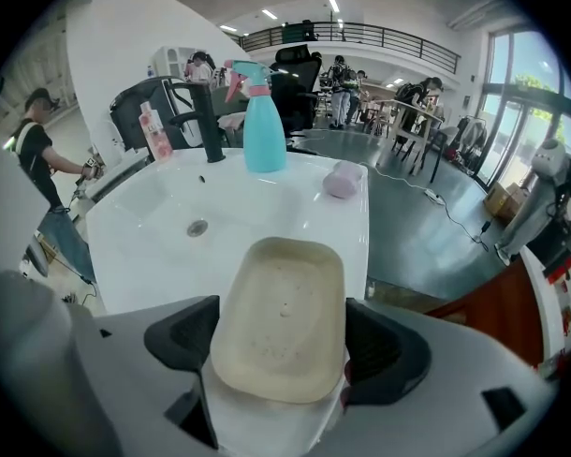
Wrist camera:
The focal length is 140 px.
Q1. In this picture, how far from the camera is the teal spray bottle at 261,120, in m? Number only.
A1. 0.19

Q2. What depth does the camera see pixel 393,161 at, in m? Number only.
A2. 1.55

Q3. Which one is farther, camera-wise: pixel 332,126 or pixel 400,154?
A3. pixel 332,126

Q4. Which object has the greater depth, pixel 201,330 or pixel 354,118?
A4. pixel 354,118

Q5. Nearer to camera: pixel 402,187, or pixel 352,142?
A5. pixel 402,187

Q6. How long would a straight line from the teal spray bottle at 261,120 to pixel 393,161 be, in m? Number only.
A6. 2.15

Q7. What is the Euclidean distance between pixel 332,126 and pixel 354,118, in m? Number only.
A7. 1.39

Q8. Can you measure pixel 201,330 to pixel 402,187, in m? Number only.
A8. 1.63

